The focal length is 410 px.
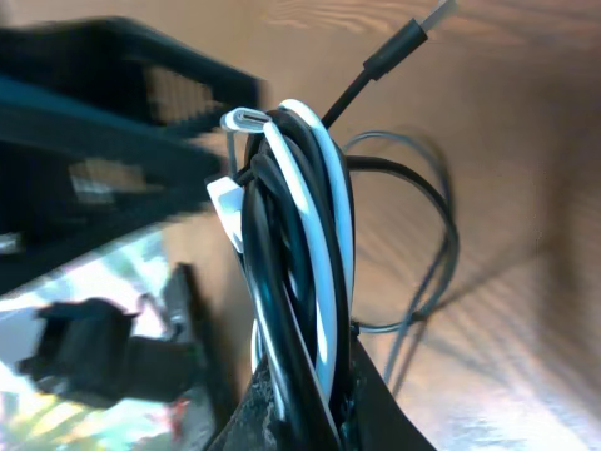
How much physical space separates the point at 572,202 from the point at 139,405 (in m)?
0.406

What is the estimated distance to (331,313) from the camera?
0.077 m

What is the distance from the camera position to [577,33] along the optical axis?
24.1 centimetres

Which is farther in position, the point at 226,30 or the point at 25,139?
the point at 226,30

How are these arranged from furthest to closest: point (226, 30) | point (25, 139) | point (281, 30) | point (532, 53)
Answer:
1. point (226, 30)
2. point (281, 30)
3. point (532, 53)
4. point (25, 139)

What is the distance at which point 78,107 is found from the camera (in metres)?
0.102

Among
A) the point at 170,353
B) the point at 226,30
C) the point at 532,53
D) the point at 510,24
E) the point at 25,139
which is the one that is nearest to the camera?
the point at 25,139

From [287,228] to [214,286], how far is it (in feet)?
1.492

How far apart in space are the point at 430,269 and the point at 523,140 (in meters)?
0.098

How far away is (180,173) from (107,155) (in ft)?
0.061

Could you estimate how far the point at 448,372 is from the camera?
9.10 inches

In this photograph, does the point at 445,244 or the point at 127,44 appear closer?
the point at 127,44

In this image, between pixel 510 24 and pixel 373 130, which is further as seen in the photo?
pixel 373 130

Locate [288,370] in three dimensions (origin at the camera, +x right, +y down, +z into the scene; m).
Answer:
(-0.002, 0.024, 0.067)

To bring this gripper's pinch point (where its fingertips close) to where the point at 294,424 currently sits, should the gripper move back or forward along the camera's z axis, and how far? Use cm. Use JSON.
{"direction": "back", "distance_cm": 3.2}

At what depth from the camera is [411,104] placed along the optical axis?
0.341 metres

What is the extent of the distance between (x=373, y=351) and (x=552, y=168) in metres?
0.159

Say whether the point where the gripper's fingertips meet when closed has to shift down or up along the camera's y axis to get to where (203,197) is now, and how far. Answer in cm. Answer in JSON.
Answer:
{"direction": "up", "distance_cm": 4.2}

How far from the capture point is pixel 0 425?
1041mm

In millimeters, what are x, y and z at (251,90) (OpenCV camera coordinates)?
(-23, -62, 186)

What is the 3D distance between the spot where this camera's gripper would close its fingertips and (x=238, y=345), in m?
0.348

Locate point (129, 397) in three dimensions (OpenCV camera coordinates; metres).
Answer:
(-0.162, 0.163, 0.385)

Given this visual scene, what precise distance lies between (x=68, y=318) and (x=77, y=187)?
0.308 m

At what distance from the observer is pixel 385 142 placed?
0.351 metres

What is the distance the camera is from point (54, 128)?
0.098m

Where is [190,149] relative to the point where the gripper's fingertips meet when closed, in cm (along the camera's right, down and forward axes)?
(-3.0, -5.5, 1.3)

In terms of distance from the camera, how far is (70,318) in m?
0.368
